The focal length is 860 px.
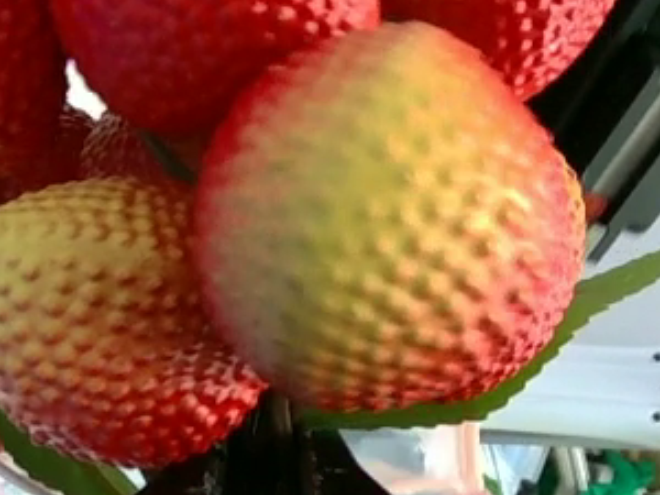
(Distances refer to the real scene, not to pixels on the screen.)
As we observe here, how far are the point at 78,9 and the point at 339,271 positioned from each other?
0.040m

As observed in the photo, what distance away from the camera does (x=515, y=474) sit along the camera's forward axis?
1.176m

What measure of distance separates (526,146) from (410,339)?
2.2cm

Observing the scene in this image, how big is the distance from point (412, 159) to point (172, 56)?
2.8 centimetres

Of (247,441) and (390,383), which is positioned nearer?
(390,383)

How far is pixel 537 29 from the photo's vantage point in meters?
0.102

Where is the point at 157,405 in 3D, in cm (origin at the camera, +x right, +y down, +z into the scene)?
(-2.0, 1.8, 9.5)

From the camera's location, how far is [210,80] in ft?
0.297

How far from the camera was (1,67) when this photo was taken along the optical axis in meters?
0.096

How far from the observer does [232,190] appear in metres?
0.086

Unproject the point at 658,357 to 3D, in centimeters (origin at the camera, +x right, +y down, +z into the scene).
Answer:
(19.0, 6.4, 50.6)

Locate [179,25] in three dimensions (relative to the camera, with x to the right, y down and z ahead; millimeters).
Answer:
(-15, -23, 87)

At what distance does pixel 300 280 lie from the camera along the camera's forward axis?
0.272 feet

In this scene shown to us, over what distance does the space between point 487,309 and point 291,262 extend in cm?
1.9

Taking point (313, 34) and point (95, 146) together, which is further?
point (95, 146)

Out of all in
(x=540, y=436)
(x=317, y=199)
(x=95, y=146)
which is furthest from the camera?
(x=540, y=436)

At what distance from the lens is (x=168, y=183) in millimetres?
101

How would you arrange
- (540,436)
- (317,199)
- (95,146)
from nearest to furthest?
1. (317,199)
2. (95,146)
3. (540,436)

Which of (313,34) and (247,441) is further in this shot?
(247,441)

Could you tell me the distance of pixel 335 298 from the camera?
0.270ft

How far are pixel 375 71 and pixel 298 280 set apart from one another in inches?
0.83

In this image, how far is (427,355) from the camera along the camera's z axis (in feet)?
0.281

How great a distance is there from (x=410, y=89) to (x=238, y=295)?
0.026 metres
